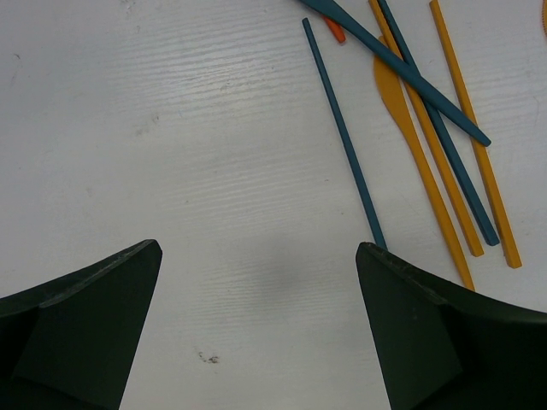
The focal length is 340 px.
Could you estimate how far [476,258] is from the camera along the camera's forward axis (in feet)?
0.775

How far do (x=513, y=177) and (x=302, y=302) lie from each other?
0.560 feet

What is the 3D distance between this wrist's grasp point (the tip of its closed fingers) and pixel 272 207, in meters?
0.094

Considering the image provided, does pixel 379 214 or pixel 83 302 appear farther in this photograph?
pixel 379 214

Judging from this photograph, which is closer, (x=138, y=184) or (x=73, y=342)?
(x=73, y=342)

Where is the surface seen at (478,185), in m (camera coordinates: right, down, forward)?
(0.142, -0.017, 0.226)

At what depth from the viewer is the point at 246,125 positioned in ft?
0.760

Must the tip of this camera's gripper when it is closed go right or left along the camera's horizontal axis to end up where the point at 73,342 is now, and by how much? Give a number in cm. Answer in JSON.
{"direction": "left", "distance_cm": 4.6}

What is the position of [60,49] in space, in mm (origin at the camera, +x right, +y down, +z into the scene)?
(-148, -113, 233)

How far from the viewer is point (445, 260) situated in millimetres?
238

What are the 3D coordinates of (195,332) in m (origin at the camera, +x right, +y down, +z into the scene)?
(-0.059, 0.098, 0.265)

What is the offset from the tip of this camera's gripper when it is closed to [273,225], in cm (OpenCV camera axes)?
(0.8, -0.6, 9.4)

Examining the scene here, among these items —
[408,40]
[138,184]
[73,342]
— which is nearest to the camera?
[73,342]

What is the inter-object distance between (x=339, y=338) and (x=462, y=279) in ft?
0.327

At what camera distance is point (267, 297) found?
0.835ft

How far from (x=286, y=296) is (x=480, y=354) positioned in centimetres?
19.6

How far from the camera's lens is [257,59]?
0.731ft

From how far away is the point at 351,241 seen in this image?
0.791 ft

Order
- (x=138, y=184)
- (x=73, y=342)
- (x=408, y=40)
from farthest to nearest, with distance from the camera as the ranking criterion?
(x=138, y=184) → (x=408, y=40) → (x=73, y=342)

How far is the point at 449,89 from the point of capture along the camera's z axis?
0.710 feet

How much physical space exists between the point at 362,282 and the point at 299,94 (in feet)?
0.453

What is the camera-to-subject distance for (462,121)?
213 millimetres

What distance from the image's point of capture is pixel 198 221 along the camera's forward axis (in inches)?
9.75

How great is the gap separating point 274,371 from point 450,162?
8.07 inches

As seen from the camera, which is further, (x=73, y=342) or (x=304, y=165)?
(x=304, y=165)

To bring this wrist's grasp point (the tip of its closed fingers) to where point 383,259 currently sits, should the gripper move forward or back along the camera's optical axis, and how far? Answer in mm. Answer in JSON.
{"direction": "back", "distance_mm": 31}

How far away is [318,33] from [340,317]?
0.660ft
